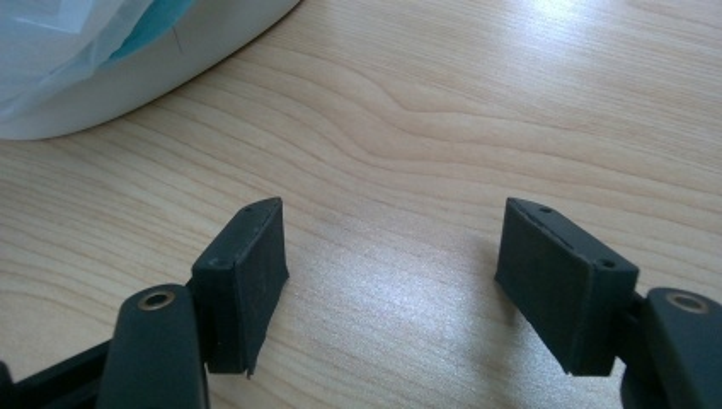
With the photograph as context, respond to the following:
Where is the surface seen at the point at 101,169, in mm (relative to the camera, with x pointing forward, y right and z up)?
(128, -90, 12)

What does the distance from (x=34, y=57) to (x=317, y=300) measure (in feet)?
0.30

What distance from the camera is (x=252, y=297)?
72 millimetres

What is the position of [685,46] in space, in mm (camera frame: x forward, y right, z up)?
(157, 139, 67)

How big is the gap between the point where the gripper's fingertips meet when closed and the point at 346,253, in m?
0.01

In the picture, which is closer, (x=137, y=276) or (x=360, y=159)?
(x=137, y=276)

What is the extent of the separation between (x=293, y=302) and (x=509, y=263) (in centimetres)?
5.9

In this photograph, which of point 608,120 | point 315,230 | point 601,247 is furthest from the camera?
point 608,120

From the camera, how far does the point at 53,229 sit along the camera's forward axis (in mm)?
116

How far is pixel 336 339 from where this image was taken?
0.10 meters

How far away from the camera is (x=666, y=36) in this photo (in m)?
0.16

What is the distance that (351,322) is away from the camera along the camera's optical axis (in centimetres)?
10.2

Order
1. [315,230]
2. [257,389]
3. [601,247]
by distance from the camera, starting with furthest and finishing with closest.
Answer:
[315,230]
[257,389]
[601,247]

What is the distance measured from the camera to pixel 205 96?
0.14 meters

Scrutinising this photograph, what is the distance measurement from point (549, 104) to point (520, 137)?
0.070 feet

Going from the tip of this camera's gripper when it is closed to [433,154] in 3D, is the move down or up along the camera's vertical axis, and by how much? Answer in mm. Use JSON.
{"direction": "up", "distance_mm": 24}

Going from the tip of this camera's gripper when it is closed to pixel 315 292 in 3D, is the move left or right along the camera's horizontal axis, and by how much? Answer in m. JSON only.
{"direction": "left", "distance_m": 0.022}

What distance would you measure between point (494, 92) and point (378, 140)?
52mm

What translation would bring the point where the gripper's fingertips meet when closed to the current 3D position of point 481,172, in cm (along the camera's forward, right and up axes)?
(1.4, 3.2, 1.7)

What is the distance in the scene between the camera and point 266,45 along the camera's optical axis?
15.9cm

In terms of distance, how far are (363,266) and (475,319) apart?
0.04 metres

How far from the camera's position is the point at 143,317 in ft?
0.20

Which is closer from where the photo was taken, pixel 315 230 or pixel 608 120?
pixel 315 230

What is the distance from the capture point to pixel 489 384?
95 millimetres

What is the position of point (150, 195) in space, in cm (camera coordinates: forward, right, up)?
(12.2, -7.0, 0.3)

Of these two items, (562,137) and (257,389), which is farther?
(562,137)
